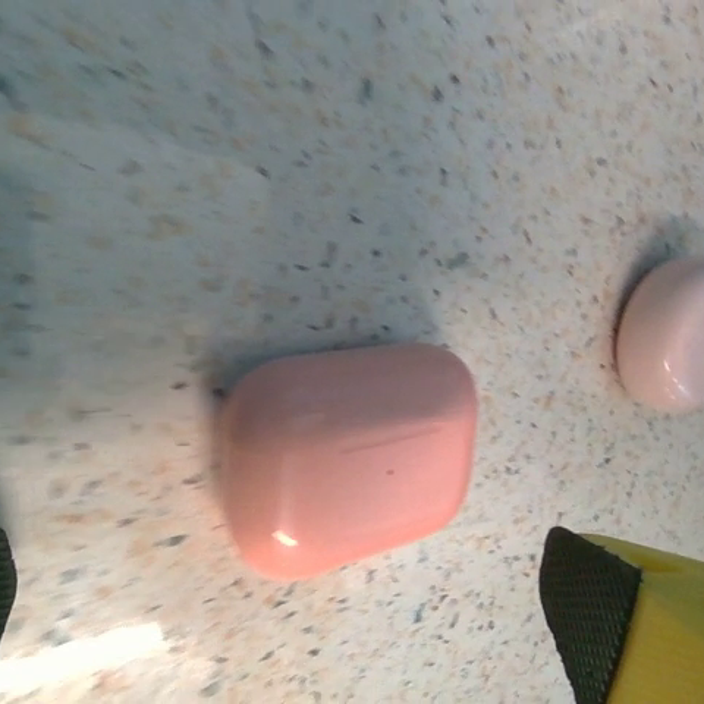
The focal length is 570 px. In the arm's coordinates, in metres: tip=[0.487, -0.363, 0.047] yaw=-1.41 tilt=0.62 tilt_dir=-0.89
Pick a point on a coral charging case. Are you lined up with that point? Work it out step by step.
Coral charging case: pixel (345, 458)
Where the gripper would land if lowered straight down: (229, 520)
Offset right in the picture ~ 0.019 m
Offset up in the picture ~ 0.012 m
Picture right, in the arm's axes = (cos(yaw), sin(yaw)) = (cos(-1.41), sin(-1.41)) = (0.160, -0.987)
Picture up, in the arm's axes = (-sin(yaw), cos(yaw)) = (0.987, 0.160)
Move = offset right * picture right + offset up * picture up = 0.019 * (0.160, -0.987) + 0.012 * (0.987, 0.160) = (0.015, -0.017) m
New position = tip + move = (0.487, -0.363) + (0.015, -0.017) = (0.502, -0.380) m
Distance to move = sqrt(0.015**2 + (-0.017)**2) = 0.023 m
Lined up (within 0.02 m)? 0.023 >= 0.02, so no
